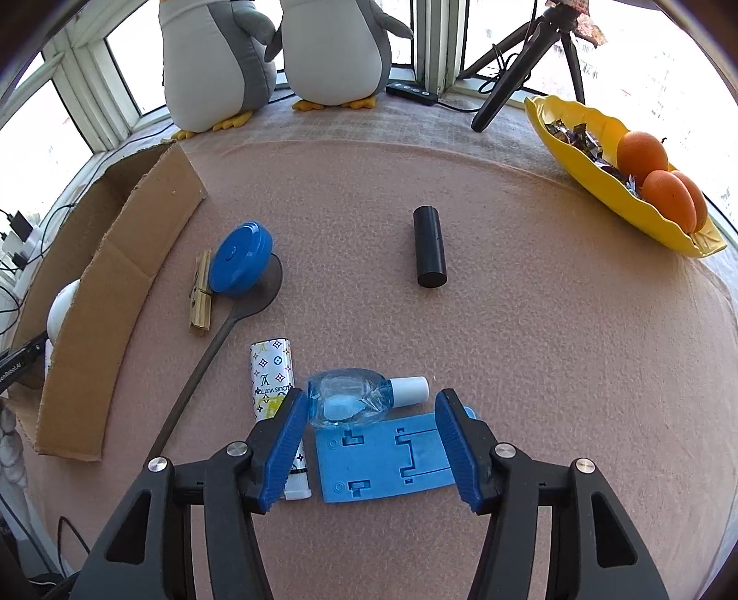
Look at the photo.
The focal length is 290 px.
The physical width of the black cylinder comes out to 1.6 centimetres.
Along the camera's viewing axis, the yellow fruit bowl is 19.4 centimetres out.
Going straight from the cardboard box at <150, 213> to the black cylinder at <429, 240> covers 19.7 centimetres.
